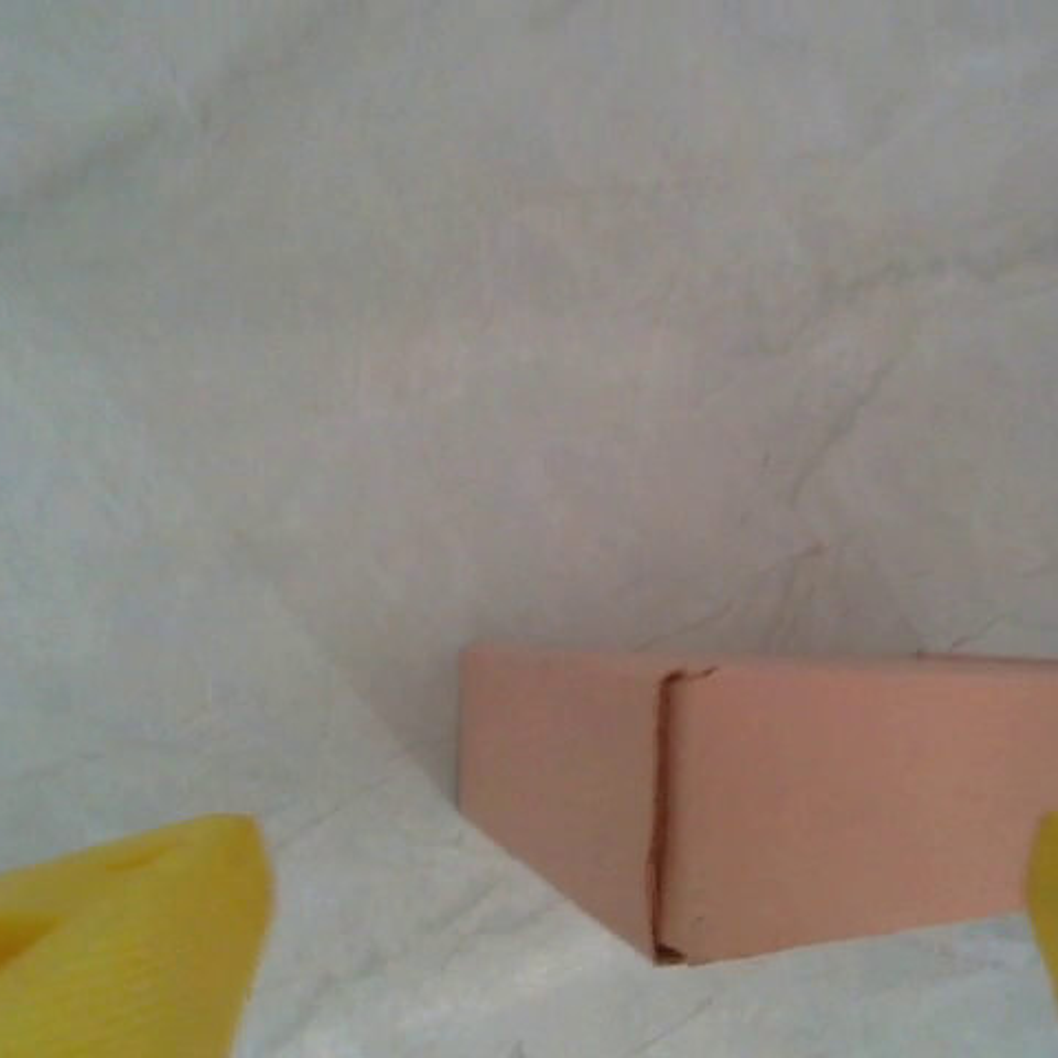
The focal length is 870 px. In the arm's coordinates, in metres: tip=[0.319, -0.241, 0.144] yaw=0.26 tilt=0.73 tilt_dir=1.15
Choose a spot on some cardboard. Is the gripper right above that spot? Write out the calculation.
Cardboard: at (724, 805)
Spot straight below the gripper: (385, 728)
Gap right in the image ≈ 0.024 m
Gap up in the image ≈ -0.001 m
Image right, in the arm's axes = (cos(yaw), sin(yaw)) = (cos(0.26), sin(0.26)) = (0.966, 0.257)
Image up, in the arm's axes = (-sin(yaw), cos(yaw)) = (-0.257, 0.966)
Move = gap right * image right + gap up * image up = 0.024 * (0.966, 0.257) + (-0.001) * (-0.257, 0.966) = (0.023, 0.005) m
Target = tip + move = (0.319, -0.241) + (0.023, 0.005) = (0.342, -0.236) m
Distance to move = sqrt(0.023^2 + 0.005^2) = 0.024 m
Lined up (within 0.02 m)? 0.024 >= 0.02, so no
